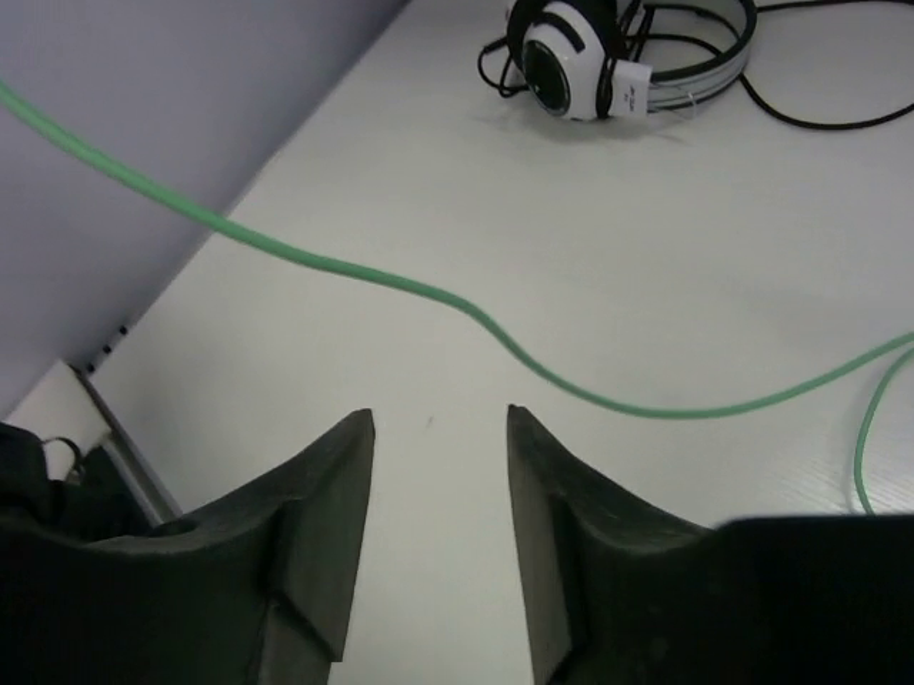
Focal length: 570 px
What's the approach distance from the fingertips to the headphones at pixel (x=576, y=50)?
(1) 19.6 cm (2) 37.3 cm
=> 2
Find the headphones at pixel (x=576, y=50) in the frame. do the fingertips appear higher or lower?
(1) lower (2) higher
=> 1
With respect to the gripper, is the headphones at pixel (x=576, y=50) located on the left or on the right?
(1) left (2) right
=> 2
